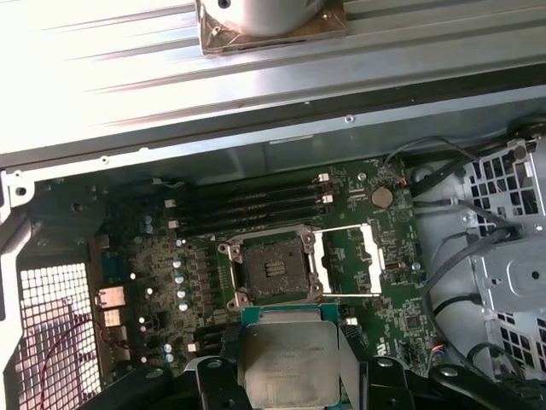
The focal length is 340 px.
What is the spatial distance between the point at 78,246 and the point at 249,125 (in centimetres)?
18.4

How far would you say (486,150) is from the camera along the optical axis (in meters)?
0.312

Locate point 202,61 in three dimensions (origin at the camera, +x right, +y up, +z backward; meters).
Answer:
(-0.075, 0.161, -0.370)

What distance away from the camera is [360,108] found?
0.186 meters

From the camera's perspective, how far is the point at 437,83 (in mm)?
187

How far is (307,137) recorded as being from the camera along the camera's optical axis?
0.769 ft

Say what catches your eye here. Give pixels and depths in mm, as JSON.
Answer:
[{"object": "cpu cover", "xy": [346, 261], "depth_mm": 328}]

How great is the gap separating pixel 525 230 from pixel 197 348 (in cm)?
29.5

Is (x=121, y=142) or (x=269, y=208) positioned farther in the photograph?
(x=269, y=208)

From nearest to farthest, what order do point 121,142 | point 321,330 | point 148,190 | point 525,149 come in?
point 321,330 → point 121,142 → point 525,149 → point 148,190

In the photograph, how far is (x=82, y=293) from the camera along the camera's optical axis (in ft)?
0.936

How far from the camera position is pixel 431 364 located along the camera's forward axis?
1.046ft

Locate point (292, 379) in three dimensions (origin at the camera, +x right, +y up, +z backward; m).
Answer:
(0.010, -0.078, -0.155)

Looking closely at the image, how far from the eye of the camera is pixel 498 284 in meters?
0.243

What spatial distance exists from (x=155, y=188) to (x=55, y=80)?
0.186 m

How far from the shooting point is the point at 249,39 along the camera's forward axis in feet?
1.186

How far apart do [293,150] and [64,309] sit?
0.214 m

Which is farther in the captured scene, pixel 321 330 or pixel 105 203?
pixel 105 203
